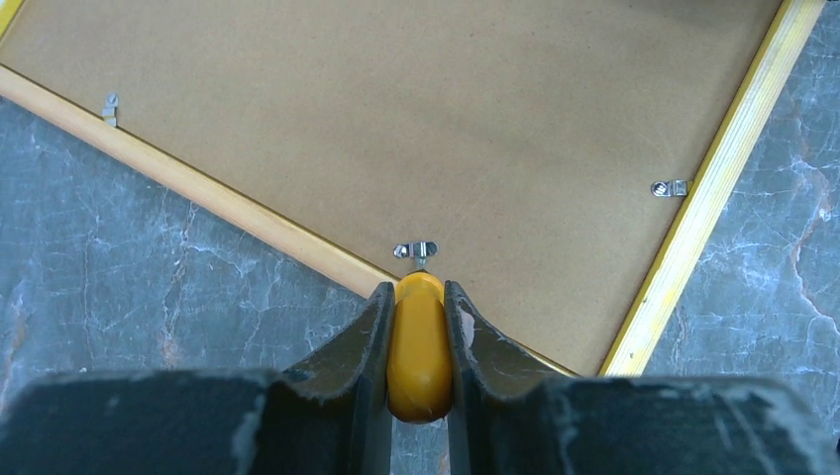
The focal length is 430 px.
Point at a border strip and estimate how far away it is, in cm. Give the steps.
Pixel: (736, 138)
Edges: (696, 179), (729, 195)
Apparent size = sqrt((729 - 696)^2 + (195 - 179)^2) = 37 px
Actual size ≈ 1.7 cm
Distance from the camera = focal length * actual size / apparent size = 430 * 1.7 / 37 = 19.8 cm
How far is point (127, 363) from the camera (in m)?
0.248
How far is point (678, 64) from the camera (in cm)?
22.3
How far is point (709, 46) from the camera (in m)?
0.222
